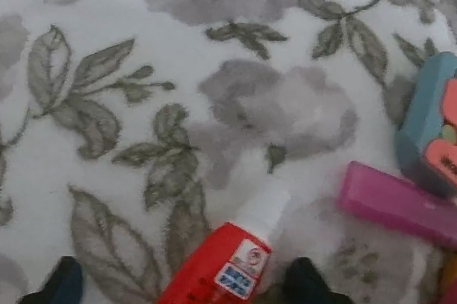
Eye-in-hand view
To stop the purple bar from being pushed sideways into the red bottle seen at (206, 298), which side of the purple bar should a stopper go on, right or left, as the camera sees it?
Answer:
Left
After releasing the red bottle seen at (206, 298), which way in the camera image should the wrist move to get to the purple bar, left or right?
Answer:
Right
Which of the red bottle seen at (206, 298) or the white cap seen at (261, 214) would be the wrong answer to 'which is bigger in real life?'
Answer:
The white cap
In a Cartesian frame with y pointing up over the image, would subtracting the y of the red bottle seen at (206, 298) from the y of the purple bar give a negative or positive number?
Answer:
Positive
